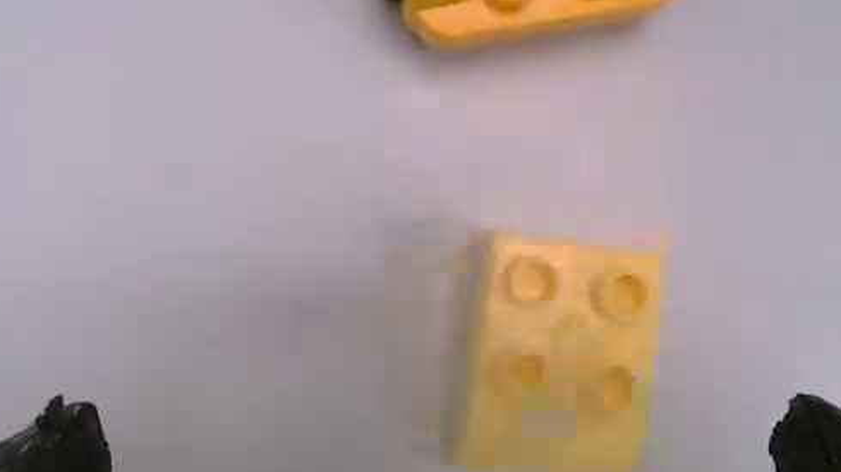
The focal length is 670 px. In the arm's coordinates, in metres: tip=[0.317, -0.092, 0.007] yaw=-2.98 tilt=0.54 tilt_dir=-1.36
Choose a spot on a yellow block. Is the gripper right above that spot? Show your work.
Yellow block: at (558, 354)
Going straight down, the gripper lands at: (436, 380)
Offset right in the image: about 0.023 m
Offset up in the image: about 0.008 m
Image right, in the arm's axes = (cos(yaw), sin(yaw)) = (cos(-2.98), sin(-2.98)) = (-0.987, -0.161)
Image up, in the arm's axes = (-sin(yaw), cos(yaw)) = (0.161, -0.987)
Move = offset right * image right + offset up * image up = 0.023 * (-0.987, -0.161) + 0.008 * (0.161, -0.987) = (-0.021, -0.012) m
Goal = tip + move = (0.317, -0.092) + (-0.021, -0.012) = (0.296, -0.104) m
Distance to move = sqrt((-0.021)^2 + (-0.012)^2) = 0.024 m
Lined up (within 0.02 m)? 0.024 >= 0.02, so no
